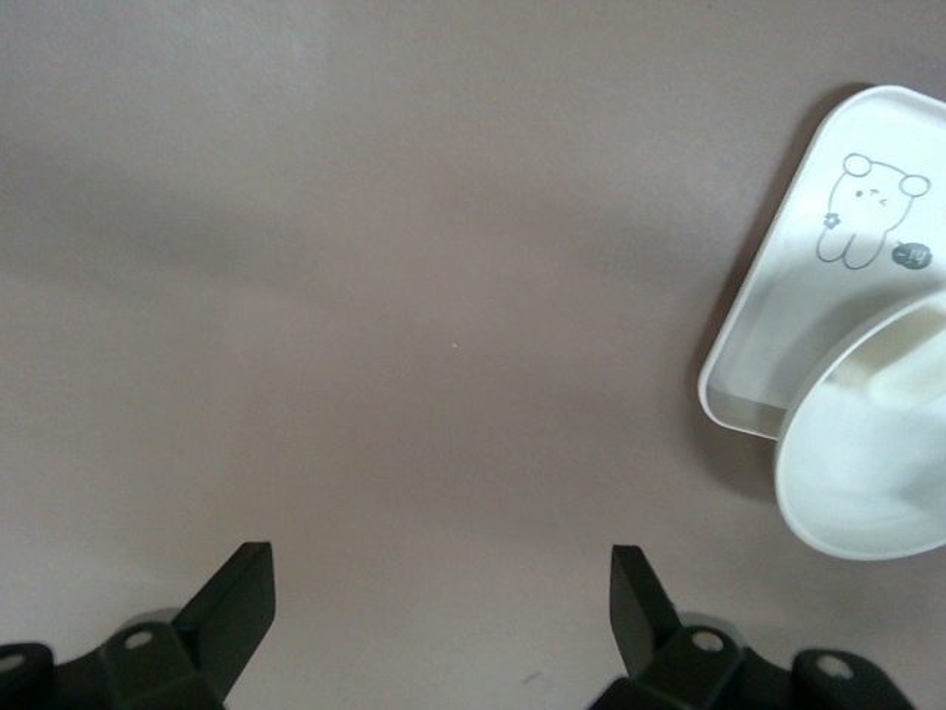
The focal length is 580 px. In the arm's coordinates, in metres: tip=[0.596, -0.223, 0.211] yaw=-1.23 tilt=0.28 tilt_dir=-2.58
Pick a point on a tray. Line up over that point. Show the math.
Tray: at (855, 240)
Going straight down, the gripper lands at: (439, 340)
Offset right in the picture ≈ 0.262 m
Offset up in the picture ≈ 0.058 m
Picture right, in the arm's axes = (cos(yaw), sin(yaw)) = (cos(-1.23), sin(-1.23)) = (0.334, -0.942)
Picture up, in the arm's axes = (-sin(yaw), cos(yaw)) = (0.942, 0.334)
Move = offset right × picture right + offset up × picture up = 0.262 × (0.334, -0.942) + 0.058 × (0.942, 0.334) = (0.142, -0.227) m
Target = tip + move = (0.596, -0.223) + (0.142, -0.227) = (0.738, -0.450) m
Length of the move = √(0.142² + (-0.227)²) = 0.268 m
Lined up already (within 0.02 m)? 0.268 ≥ 0.02, so no
